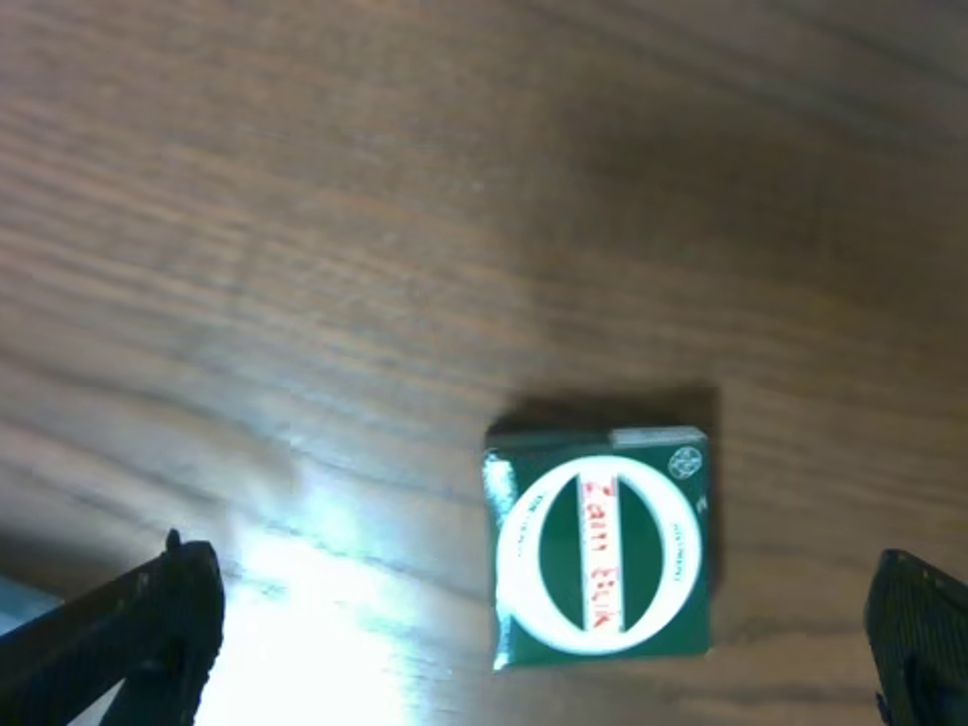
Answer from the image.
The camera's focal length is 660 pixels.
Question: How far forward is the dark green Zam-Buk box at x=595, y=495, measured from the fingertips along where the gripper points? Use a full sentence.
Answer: The forward offset of the dark green Zam-Buk box at x=595, y=495 from the gripper's fingertips along the gripper's axis is 78 millimeters.

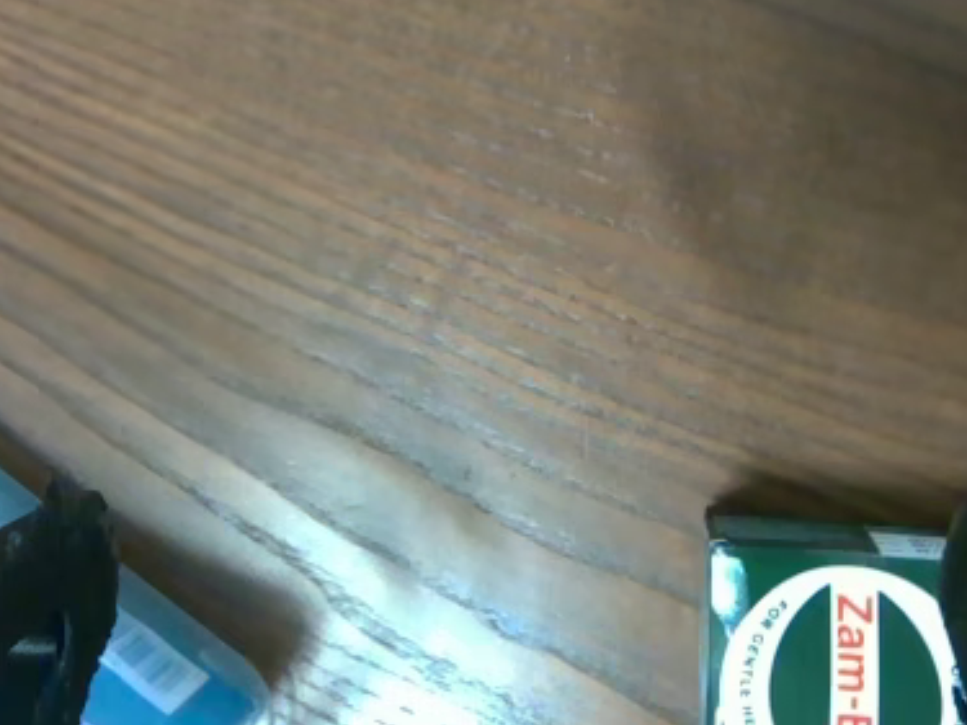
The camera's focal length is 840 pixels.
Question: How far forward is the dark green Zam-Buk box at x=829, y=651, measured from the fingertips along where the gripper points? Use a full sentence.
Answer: The forward offset of the dark green Zam-Buk box at x=829, y=651 from the gripper's fingertips along the gripper's axis is 57 millimeters.

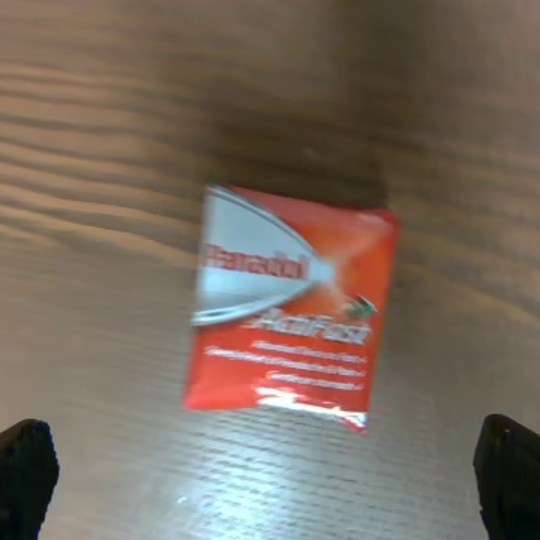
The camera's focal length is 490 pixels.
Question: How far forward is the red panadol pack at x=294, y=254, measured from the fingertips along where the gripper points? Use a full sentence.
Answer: The forward offset of the red panadol pack at x=294, y=254 from the gripper's fingertips along the gripper's axis is 90 millimeters.

